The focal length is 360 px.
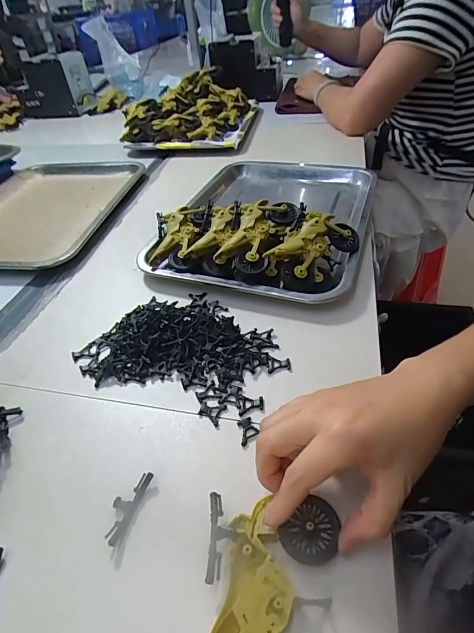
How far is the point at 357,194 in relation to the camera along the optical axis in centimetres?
59.5

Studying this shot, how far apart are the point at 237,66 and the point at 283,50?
1.537ft

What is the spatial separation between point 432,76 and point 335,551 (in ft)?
2.914

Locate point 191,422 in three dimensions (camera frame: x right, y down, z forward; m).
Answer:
(-0.038, 0.088, 0.302)

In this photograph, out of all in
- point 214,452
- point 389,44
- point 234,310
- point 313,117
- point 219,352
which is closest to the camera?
point 214,452

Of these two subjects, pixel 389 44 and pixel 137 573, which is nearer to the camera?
pixel 137 573

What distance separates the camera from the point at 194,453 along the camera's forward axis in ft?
0.927

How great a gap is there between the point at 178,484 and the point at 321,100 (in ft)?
3.033

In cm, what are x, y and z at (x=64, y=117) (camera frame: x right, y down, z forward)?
(-53.4, -61.6, 112.7)

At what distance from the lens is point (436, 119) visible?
0.836m

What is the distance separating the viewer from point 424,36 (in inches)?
27.25

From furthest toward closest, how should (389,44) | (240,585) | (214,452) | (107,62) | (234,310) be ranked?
(107,62)
(389,44)
(234,310)
(214,452)
(240,585)

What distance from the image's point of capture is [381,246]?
2.975ft

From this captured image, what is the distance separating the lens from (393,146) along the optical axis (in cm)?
93.1

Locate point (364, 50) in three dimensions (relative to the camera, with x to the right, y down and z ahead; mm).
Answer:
(407, -853, 1166)

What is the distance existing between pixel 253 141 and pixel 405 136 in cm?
37.1

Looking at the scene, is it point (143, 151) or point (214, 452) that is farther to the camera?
point (143, 151)

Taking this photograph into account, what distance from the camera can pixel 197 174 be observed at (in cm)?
73.3

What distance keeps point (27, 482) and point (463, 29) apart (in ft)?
3.223

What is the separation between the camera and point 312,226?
0.409 metres

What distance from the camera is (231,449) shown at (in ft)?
0.923

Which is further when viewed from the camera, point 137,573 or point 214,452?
point 214,452

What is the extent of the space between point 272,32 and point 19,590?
1710 mm
